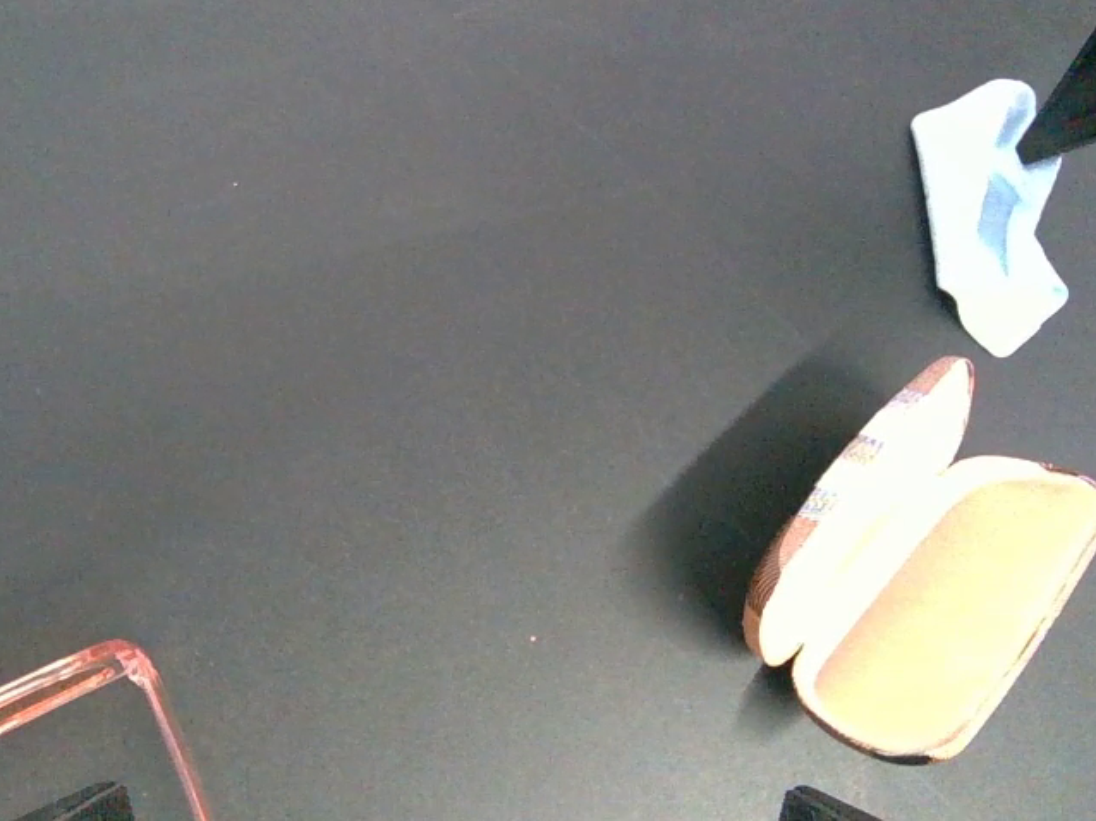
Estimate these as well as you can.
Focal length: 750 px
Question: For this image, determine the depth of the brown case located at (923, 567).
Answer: 0.31m.

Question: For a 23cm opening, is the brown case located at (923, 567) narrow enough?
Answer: Yep.

